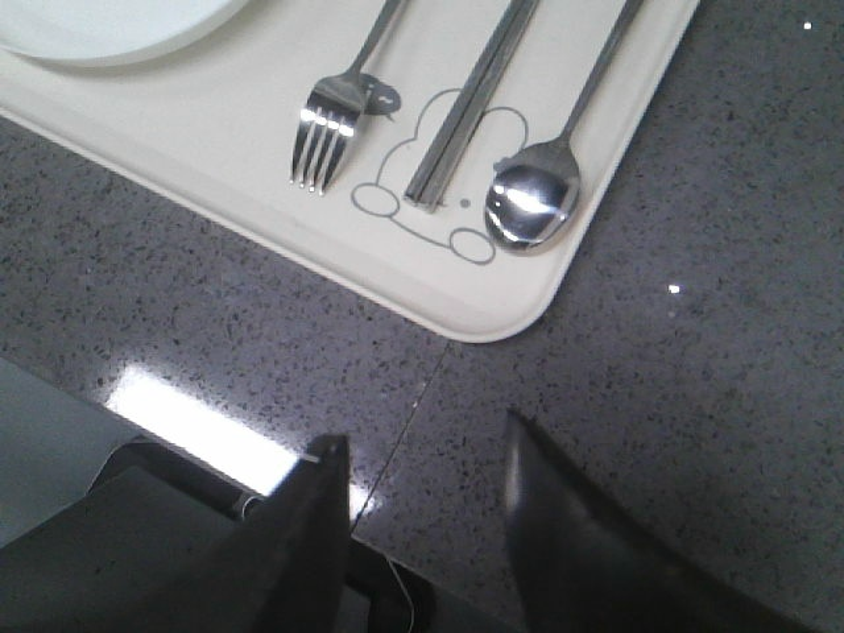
Compared with the fingertips, the cream tray at [198, 144] sits off to the side by 0.103 metres left.
To line up with the silver fork at [331, 120], the gripper must shift left.
Along where the gripper points, the separation between its tips and the silver fork at [331, 120] is 0.200 metres.
In the gripper's forward direction, the gap from the tips to the cream tray at [198, 144] measures 0.200 metres.
To bring the tool in line with the spoon at [534, 201], nudge it right.
The camera is separated from the spoon at [534, 201] by 0.271 metres.
